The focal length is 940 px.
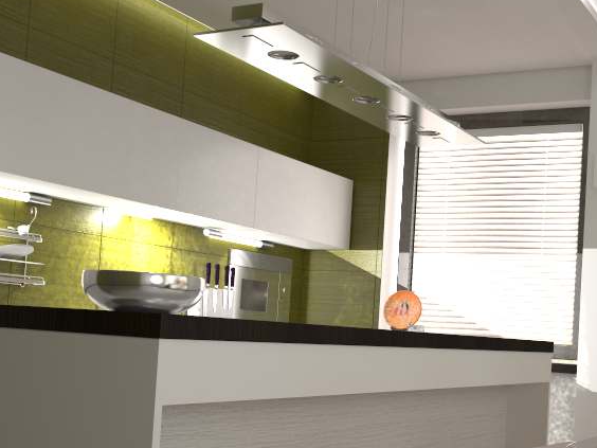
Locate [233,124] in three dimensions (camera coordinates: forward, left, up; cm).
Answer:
(536, 36, 56)

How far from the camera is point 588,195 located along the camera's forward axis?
16.4 feet

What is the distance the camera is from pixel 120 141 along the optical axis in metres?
4.07

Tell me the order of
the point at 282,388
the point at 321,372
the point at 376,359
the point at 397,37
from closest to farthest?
the point at 282,388
the point at 321,372
the point at 376,359
the point at 397,37

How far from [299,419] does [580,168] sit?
10.2 ft

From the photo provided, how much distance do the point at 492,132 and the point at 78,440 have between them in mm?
4060

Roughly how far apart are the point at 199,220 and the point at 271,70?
164 centimetres

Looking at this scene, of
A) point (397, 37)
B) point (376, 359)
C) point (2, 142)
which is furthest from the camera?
point (397, 37)

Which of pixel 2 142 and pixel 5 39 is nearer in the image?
pixel 2 142

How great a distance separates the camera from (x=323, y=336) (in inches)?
101

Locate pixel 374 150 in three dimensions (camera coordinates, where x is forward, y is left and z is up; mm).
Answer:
(5835, -469, 449)

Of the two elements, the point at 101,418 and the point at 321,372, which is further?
the point at 321,372

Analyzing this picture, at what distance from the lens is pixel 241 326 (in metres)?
2.23

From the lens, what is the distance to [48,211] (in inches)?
164

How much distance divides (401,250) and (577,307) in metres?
1.15

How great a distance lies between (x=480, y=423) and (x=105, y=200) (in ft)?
6.42

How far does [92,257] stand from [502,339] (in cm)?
191

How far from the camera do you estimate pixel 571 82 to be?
525 cm

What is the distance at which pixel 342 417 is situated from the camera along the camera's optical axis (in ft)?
10.1

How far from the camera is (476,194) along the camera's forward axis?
566 centimetres

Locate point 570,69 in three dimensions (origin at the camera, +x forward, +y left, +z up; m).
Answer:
(5.26, -1.52, 0.86)

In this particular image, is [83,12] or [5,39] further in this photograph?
[83,12]

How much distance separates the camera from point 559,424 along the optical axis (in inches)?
198
